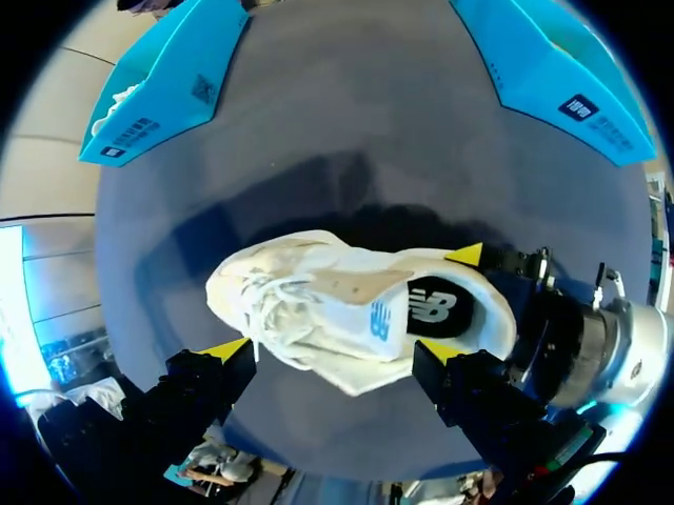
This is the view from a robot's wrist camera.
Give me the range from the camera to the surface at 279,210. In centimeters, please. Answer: 24.4 cm
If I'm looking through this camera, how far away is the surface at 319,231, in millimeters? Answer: 225 mm
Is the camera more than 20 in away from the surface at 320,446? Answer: no
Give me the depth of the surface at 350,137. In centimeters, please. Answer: 22.1 cm
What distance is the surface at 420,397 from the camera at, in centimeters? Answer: 23.1 cm
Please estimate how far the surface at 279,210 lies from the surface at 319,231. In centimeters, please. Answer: 5.8 cm
